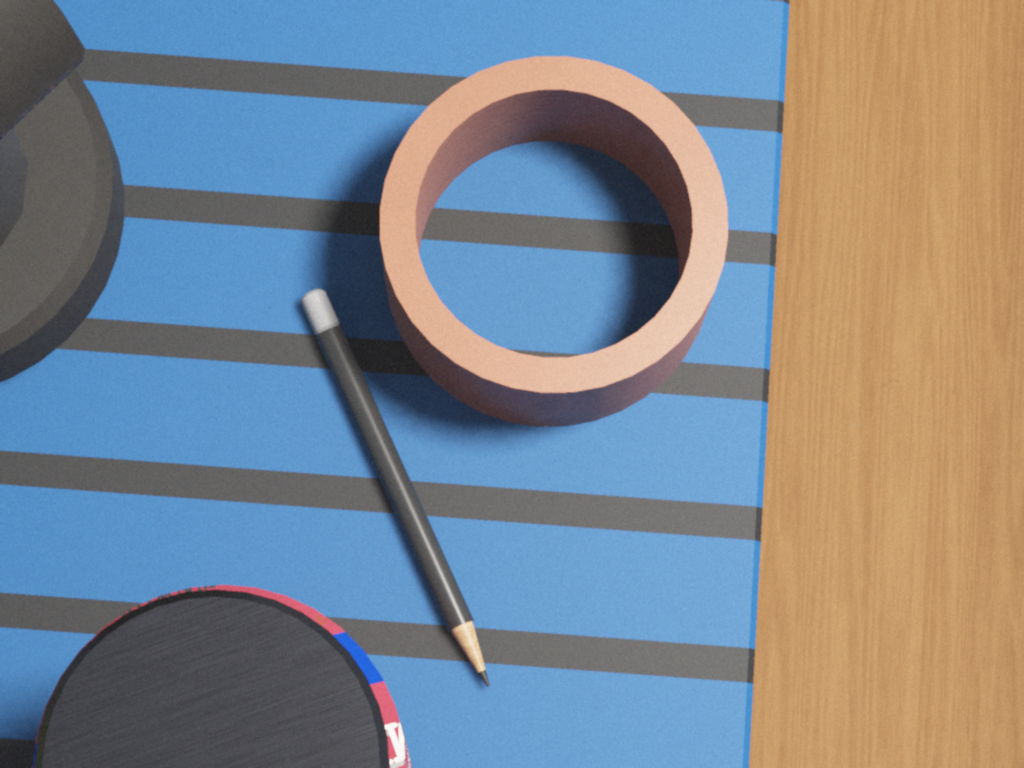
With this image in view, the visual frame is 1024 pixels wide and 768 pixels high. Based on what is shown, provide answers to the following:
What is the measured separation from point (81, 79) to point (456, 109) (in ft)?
0.354

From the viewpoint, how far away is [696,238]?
726mm

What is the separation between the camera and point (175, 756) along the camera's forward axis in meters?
0.606

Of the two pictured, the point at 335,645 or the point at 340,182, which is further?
the point at 340,182

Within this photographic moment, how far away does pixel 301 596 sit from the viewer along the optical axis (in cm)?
75.2

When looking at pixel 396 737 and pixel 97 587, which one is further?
pixel 97 587

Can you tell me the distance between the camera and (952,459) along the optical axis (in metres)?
1.391

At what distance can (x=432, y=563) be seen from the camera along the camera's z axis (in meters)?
0.747

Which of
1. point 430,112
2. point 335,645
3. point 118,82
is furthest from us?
point 118,82

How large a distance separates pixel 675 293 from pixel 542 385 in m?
0.044

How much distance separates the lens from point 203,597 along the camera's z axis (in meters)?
0.614

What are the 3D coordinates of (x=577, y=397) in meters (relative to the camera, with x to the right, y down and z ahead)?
(0.018, 0.004, 0.725)

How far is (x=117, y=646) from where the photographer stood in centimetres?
61.1

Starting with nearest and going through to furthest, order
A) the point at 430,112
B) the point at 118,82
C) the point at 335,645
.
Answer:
the point at 335,645
the point at 430,112
the point at 118,82

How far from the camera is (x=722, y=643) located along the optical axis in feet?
2.466

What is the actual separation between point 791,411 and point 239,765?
82.0 cm

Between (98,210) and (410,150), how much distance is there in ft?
0.292

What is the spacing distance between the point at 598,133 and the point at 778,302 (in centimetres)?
65.3

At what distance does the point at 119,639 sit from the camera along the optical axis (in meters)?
0.612

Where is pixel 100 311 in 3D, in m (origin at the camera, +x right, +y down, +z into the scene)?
(-0.119, -0.021, 0.768)

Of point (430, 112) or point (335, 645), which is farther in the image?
point (430, 112)

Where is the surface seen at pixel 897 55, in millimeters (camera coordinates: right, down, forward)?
(208, -177, 1437)

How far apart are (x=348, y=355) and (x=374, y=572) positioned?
2.45 inches
